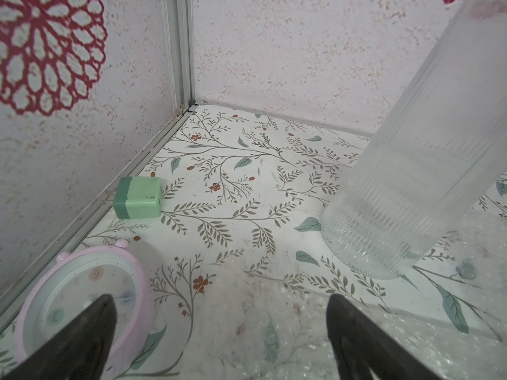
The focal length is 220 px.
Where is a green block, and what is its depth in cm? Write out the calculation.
Position in the image: (139, 191)
Opposite edges: (114, 197), (160, 197)
Apparent span = 160 - 114 = 46 px
Physical span ~ 4.5 cm
Depth = focal length * physical span / apparent span = 220 * 4.5 / 46 = 21.5 cm
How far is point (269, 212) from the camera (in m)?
0.25
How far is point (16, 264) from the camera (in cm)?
23.7
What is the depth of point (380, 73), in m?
0.34
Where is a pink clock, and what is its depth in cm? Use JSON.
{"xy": [101, 270], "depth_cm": 17.9}
